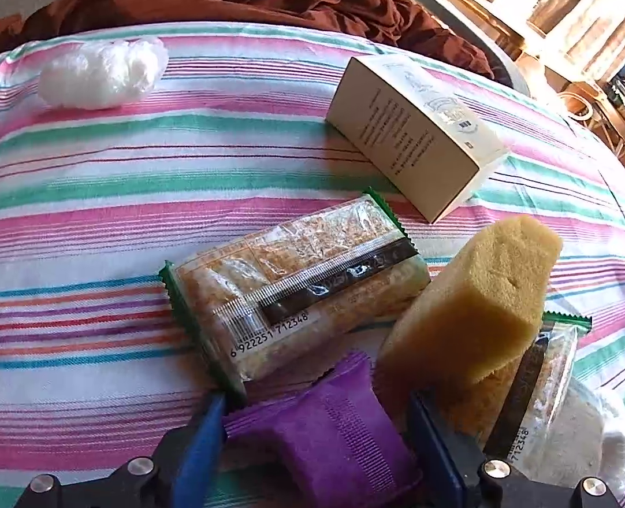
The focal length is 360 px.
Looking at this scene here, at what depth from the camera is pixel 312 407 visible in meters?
0.09

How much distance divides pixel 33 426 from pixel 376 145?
21.5 cm

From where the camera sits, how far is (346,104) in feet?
0.65

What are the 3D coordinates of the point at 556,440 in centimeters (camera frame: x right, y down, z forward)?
(9.9, 7.1, 10.3)

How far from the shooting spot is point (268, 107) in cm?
20.9

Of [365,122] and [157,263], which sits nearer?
[157,263]

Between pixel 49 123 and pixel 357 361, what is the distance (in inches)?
8.37

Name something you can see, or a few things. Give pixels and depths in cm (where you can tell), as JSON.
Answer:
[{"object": "yellow sponge", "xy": [475, 299], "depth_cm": 9.6}, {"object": "white plastic wad", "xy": [100, 70], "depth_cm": 14.7}, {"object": "cream box", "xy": [412, 131], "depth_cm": 17.6}, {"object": "clear snack bar", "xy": [290, 287]}, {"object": "striped tablecloth", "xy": [31, 257], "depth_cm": 12.0}, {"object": "brown cloth", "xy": [262, 6]}]

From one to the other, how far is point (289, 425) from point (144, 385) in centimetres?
5.8

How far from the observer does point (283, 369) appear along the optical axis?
0.421ft

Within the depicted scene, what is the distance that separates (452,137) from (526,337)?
0.359 feet

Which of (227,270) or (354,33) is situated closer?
(227,270)

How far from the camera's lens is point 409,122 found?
0.572 feet

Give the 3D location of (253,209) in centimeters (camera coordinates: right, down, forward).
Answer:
(-2.7, -2.1, 16.5)

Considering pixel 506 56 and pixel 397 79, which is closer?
pixel 397 79

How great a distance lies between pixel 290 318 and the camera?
0.396 ft

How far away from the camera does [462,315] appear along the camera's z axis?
10.0cm

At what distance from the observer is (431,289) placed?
0.409ft
